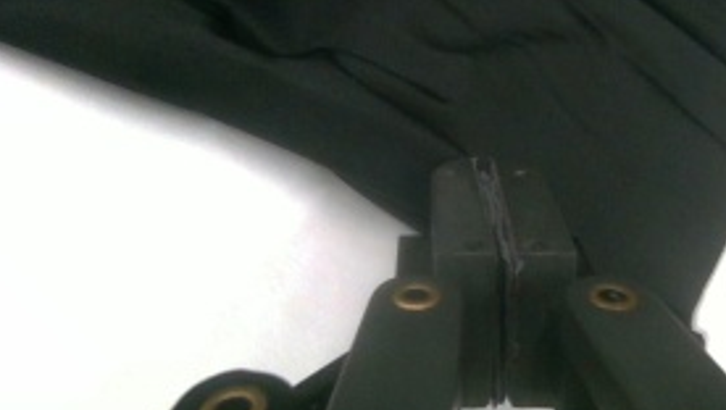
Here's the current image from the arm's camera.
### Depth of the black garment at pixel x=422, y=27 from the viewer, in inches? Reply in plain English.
By my estimate, the black garment at pixel x=422, y=27 is 6.2 in from the camera.

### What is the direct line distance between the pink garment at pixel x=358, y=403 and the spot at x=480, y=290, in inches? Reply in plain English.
I can't spot any pink garment.

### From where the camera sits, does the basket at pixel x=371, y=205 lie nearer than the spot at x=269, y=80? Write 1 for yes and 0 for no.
The camera can't see the basket from here.

